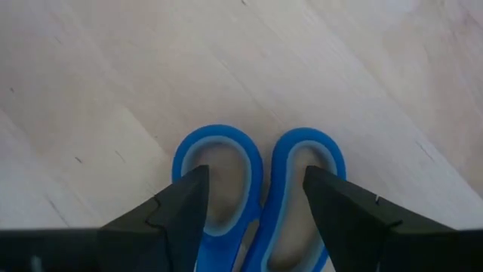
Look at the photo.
Which way should I jog the tool to line it up with the scissors near (x=222, y=238), left or right?
Left.
To aim at the scissors near (x=222, y=238), must I shift up or down in what my camera sees?
Down.
